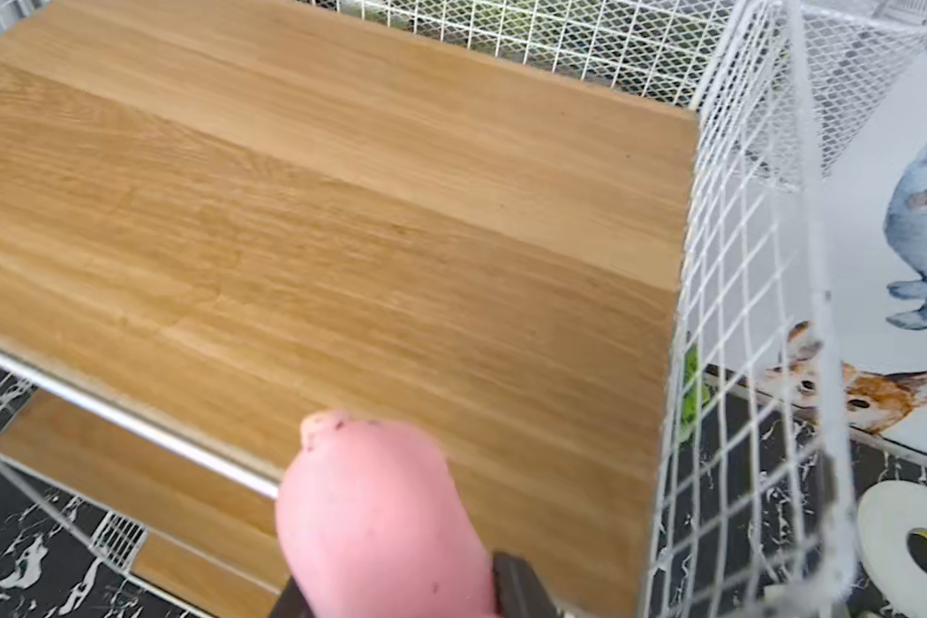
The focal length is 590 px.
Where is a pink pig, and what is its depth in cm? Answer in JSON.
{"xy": [384, 553], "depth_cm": 7.5}
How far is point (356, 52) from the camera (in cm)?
26.3
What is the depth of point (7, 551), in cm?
51.6
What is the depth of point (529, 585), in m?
0.080
